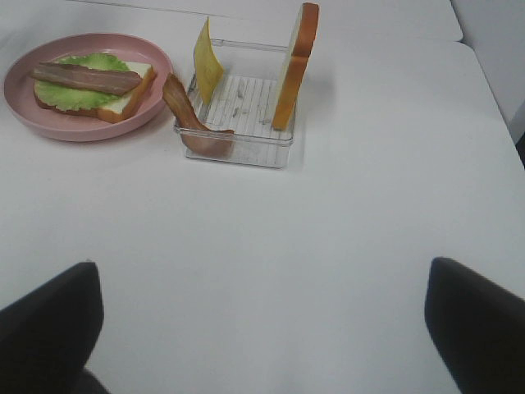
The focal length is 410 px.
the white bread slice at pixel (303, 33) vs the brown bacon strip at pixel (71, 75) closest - the white bread slice
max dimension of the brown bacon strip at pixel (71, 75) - 13.0 cm
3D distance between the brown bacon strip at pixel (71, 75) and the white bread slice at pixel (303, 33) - 29.8 cm
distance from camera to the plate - 49.5 cm
